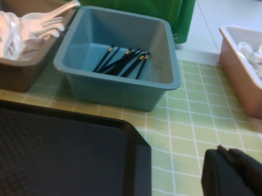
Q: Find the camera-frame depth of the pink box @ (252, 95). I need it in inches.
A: 20.0 inches
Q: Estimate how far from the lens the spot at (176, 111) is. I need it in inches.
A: 20.4 inches
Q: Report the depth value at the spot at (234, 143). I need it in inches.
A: 18.5 inches
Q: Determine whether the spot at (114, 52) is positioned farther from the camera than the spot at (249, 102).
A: yes
